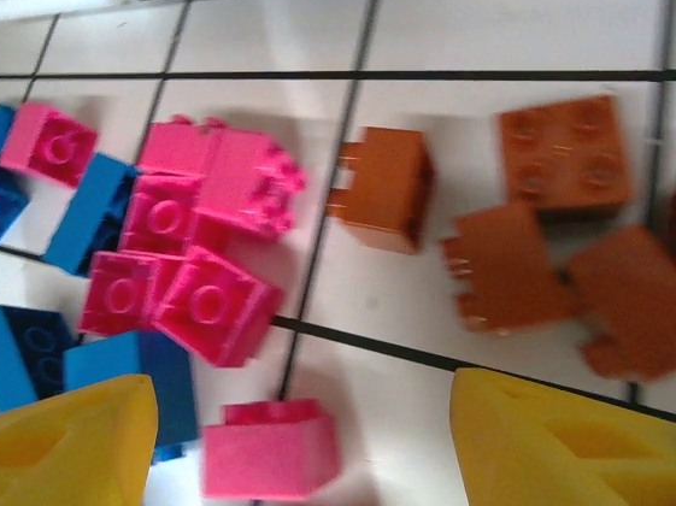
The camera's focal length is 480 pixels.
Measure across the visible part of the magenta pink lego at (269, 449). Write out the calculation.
Real size ≈ 4.2 cm
Edge pixels: (204, 449), (338, 449)
Apparent size = 338 − 204 = 134 px
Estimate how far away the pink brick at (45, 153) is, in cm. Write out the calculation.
Real size ≈ 3.2 cm
Edge pixels: (37, 176), (62, 113)
Apparent size = √((62 − 37)² + (176 − 113)²) = 68 px
Distance from the camera = focal length × real size / apparent size = 480 × 3.2 / 68 = 22.6 cm
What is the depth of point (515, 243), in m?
0.12
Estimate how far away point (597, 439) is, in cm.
7.0
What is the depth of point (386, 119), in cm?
17.8
